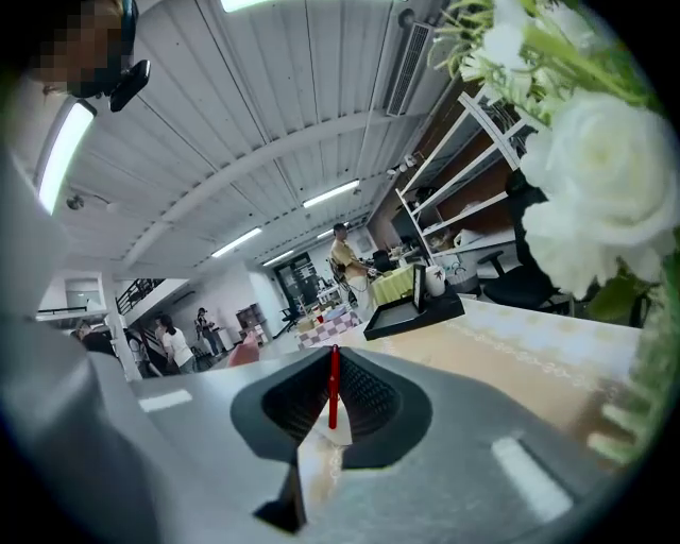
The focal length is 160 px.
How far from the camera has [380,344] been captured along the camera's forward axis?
422 mm

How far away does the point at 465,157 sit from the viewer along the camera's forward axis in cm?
165.3

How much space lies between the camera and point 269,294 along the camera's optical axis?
4.889 metres

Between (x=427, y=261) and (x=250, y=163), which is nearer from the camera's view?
(x=250, y=163)

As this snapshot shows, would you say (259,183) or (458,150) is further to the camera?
(259,183)

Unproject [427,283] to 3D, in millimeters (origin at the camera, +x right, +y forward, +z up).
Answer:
(296, 489, -49)

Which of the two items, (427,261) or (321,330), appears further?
(427,261)

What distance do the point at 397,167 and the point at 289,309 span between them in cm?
467.6

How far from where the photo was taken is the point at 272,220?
142.72 inches

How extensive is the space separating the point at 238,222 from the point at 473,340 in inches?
148.89

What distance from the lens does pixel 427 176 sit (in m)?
2.262

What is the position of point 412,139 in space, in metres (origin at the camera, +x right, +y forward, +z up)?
(1.361, 2.300, 2.347)

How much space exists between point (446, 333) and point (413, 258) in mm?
3678

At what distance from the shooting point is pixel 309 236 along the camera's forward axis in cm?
507.5

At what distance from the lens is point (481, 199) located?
175.7cm

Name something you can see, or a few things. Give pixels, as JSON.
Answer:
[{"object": "stick", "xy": [335, 388]}]

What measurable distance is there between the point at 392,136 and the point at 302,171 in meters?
1.793

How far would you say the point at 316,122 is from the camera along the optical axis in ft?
5.390
